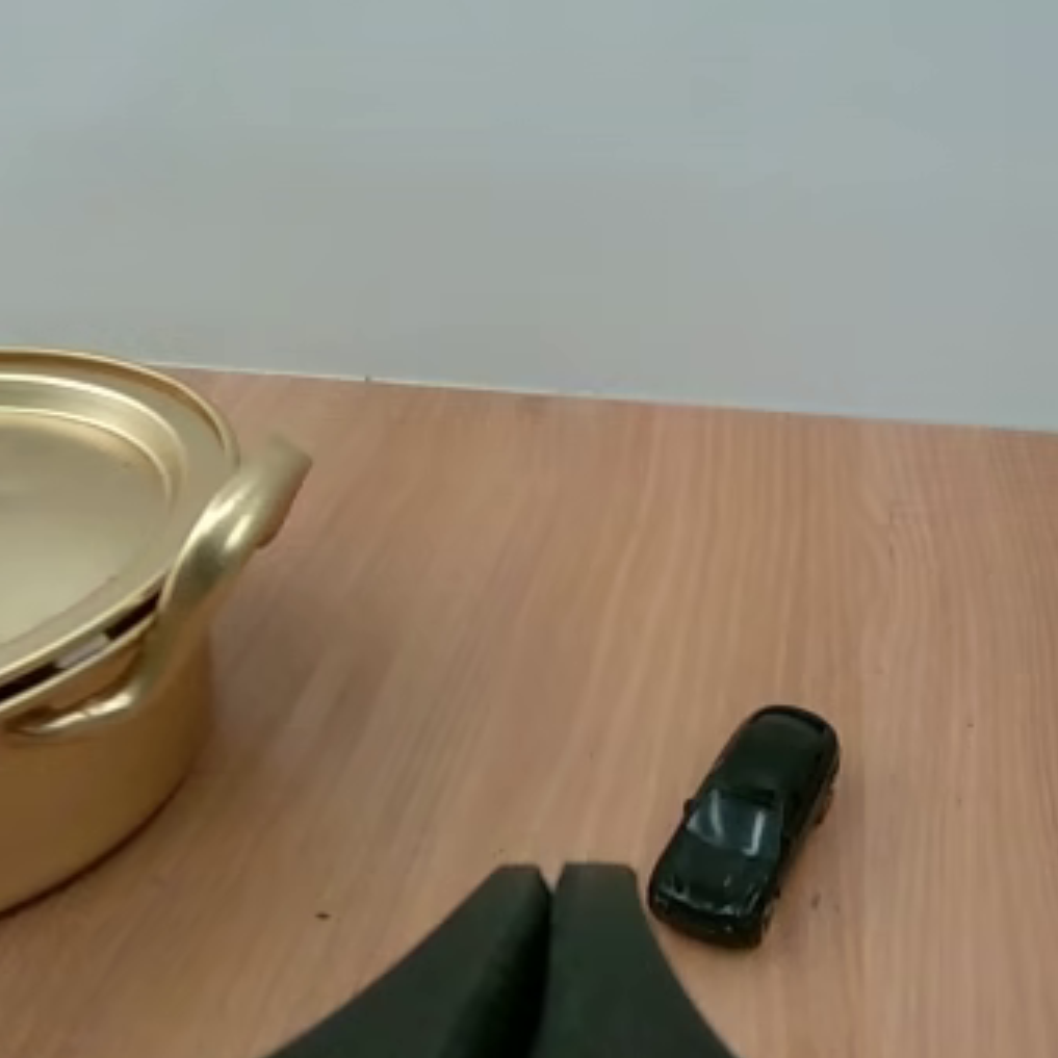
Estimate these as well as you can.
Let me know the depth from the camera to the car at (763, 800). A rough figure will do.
28 centimeters
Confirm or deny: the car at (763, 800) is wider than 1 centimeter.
yes
